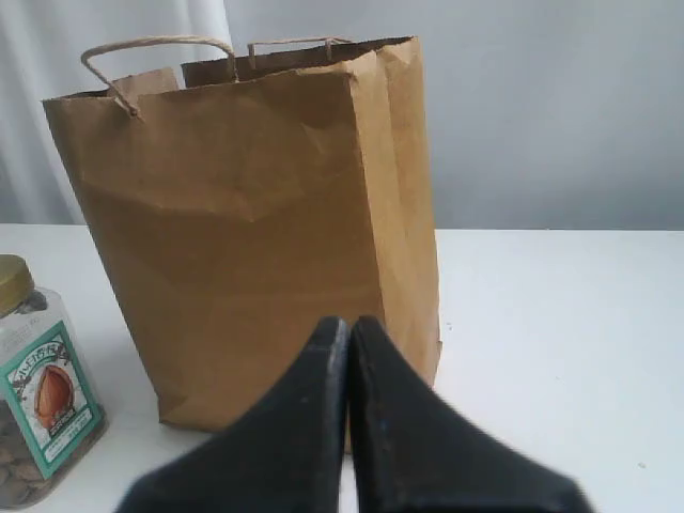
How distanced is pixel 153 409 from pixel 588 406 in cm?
35.4

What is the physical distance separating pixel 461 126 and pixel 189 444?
544 mm

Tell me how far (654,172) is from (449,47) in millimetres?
315

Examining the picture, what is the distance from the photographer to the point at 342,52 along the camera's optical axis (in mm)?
408

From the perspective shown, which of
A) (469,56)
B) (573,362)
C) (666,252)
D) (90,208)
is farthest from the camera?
(469,56)

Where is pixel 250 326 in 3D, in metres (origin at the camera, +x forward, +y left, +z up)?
(0.353, 0.060, -0.063)

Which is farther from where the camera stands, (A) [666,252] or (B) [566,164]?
(B) [566,164]

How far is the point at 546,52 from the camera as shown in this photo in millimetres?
682

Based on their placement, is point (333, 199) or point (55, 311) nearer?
point (333, 199)

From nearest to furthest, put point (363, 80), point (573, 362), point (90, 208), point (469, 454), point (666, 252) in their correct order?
point (469, 454) → point (363, 80) → point (90, 208) → point (573, 362) → point (666, 252)

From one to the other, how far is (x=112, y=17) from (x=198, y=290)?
64.8 centimetres

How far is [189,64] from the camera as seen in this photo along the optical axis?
0.447 metres

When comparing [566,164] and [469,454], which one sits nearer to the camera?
[469,454]

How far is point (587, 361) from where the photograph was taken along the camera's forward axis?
0.443 metres

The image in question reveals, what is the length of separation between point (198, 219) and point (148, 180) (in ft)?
0.130

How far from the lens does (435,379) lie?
448 mm

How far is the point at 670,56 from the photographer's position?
641 millimetres

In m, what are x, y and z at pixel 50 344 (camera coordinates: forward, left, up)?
(0.392, 0.213, -0.082)

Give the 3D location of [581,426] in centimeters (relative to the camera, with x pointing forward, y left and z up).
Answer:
(38.1, -17.3, -13.9)

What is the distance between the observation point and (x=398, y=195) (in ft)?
1.135

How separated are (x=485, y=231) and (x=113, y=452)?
0.502 m

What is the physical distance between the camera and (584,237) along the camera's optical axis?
64.8 centimetres

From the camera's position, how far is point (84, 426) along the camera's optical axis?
0.421 meters
